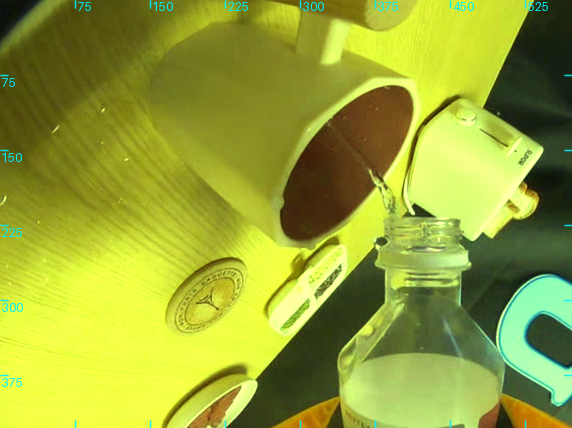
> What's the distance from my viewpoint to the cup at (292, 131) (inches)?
About 4.2 inches.
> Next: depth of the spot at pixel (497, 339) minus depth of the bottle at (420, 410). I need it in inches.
About 20.3 inches.
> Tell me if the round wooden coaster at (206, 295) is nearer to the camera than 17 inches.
Yes.
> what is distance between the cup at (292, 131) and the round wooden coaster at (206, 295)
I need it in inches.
About 8.8 inches.
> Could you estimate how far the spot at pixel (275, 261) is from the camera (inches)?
About 15.0 inches.
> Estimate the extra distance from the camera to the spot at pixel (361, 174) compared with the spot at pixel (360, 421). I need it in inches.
About 3.0 inches.
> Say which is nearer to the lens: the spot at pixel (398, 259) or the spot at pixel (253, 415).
The spot at pixel (398, 259).
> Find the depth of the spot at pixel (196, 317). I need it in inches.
About 11.4 inches.
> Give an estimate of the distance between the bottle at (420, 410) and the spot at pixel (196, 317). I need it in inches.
About 9.6 inches.
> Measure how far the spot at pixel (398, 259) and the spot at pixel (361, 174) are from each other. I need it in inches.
About 3.1 inches.
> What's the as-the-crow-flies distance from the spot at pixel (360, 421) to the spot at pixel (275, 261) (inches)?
About 11.5 inches.
